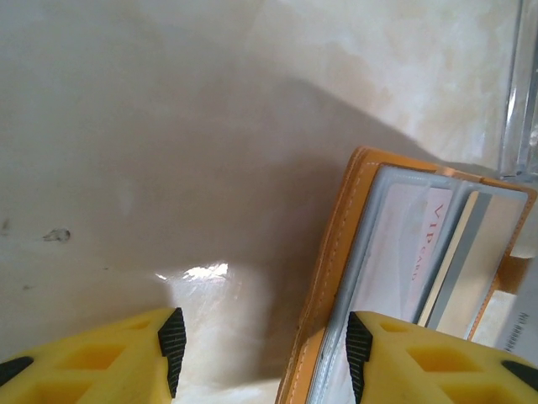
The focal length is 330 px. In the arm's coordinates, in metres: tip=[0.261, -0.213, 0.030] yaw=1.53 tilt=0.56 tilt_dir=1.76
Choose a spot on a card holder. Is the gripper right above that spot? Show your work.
Card holder: at (376, 172)
Where the gripper would land: (239, 296)
Gap right in the image ~ 0.033 m
Gap up in the image ~ 0.041 m
Image right, in the arm's axes = (cos(yaw), sin(yaw)) = (cos(1.53), sin(1.53)) = (0.041, 0.999)
Image up, in the arm's axes = (-sin(yaw), cos(yaw)) = (-0.999, 0.041)
Move = gap right * image right + gap up * image up = 0.033 * (0.041, 0.999) + 0.041 * (-0.999, 0.041) = (-0.040, 0.035) m
Target = tip + move = (0.261, -0.213) + (-0.040, 0.035) = (0.221, -0.178) m
Length of the move = sqrt((-0.040)**2 + 0.035**2) = 0.053 m
Lined up (within 0.02 m)? 0.053 >= 0.02, so no
